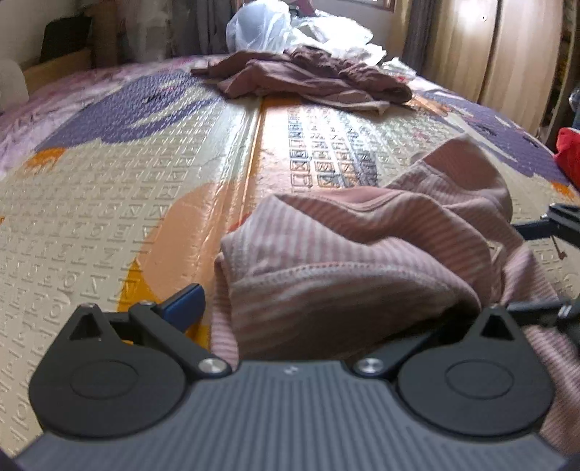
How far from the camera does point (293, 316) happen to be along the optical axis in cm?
8.5

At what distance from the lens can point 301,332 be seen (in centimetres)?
8.7

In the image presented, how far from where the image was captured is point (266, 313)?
8.7 cm

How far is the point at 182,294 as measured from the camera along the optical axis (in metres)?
0.113

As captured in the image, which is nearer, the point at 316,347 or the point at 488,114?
the point at 316,347

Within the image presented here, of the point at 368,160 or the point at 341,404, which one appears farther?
the point at 368,160

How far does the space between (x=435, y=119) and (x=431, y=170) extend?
0.322m

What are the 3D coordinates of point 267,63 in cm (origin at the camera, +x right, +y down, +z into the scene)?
(-4.5, -30.2, 44.5)

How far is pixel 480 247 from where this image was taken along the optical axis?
4.68 inches

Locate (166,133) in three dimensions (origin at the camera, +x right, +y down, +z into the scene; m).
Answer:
(-0.160, -0.114, 0.305)

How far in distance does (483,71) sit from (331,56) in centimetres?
113.7

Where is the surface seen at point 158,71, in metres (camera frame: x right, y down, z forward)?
(-0.486, -0.555, 0.784)

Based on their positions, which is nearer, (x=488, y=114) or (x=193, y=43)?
(x=488, y=114)

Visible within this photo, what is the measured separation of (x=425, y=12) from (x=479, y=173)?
6.508 ft

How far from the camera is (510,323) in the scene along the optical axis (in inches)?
2.55

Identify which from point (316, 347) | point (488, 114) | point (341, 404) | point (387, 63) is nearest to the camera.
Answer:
point (341, 404)

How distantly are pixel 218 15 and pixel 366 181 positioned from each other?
63.48 inches

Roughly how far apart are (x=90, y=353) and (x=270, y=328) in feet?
0.196

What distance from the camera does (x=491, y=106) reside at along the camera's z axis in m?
1.017

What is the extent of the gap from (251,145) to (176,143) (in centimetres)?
9.0

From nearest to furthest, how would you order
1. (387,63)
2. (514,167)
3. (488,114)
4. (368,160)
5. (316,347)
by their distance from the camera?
(316,347), (368,160), (514,167), (488,114), (387,63)

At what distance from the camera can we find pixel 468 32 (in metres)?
1.023

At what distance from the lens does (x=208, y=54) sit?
1.301 metres
